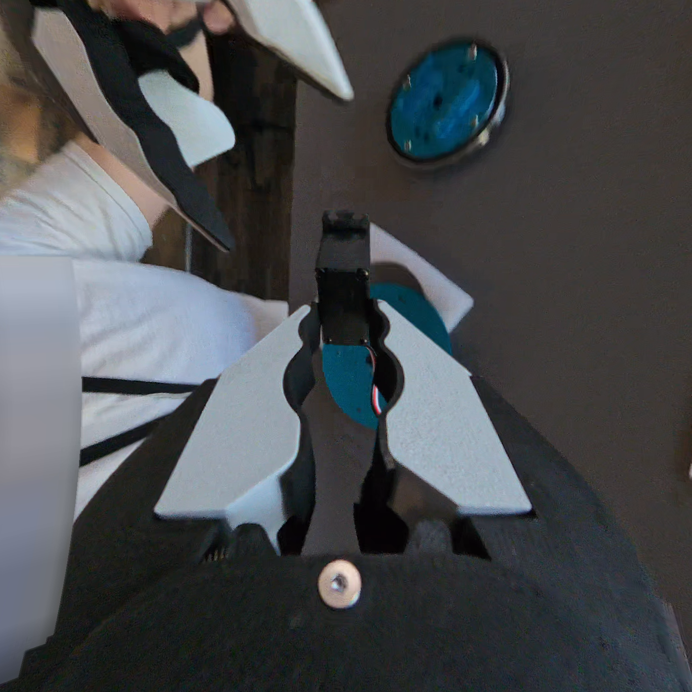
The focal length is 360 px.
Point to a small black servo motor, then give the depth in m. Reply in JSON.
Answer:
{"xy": [342, 279], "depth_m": 0.130}

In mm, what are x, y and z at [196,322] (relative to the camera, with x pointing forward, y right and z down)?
(394, -166, -26)

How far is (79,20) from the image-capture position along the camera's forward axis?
118mm

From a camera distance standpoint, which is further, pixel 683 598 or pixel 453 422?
pixel 683 598

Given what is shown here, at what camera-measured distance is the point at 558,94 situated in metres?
0.236

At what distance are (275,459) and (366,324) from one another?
80 millimetres

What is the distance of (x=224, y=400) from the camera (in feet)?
0.289

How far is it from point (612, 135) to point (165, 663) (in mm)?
309

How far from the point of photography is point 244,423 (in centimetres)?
8.1

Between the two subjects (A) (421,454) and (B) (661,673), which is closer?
(B) (661,673)

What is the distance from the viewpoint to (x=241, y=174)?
7.214ft

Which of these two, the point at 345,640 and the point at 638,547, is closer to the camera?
the point at 345,640

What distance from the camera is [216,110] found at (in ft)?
0.545

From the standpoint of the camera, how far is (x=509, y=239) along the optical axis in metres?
0.253

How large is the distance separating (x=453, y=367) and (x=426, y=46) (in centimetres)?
31.9

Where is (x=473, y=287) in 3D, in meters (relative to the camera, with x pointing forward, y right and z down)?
(0.267, 0.096, -0.044)

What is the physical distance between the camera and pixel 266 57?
2083 millimetres

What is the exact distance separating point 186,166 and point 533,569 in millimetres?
163
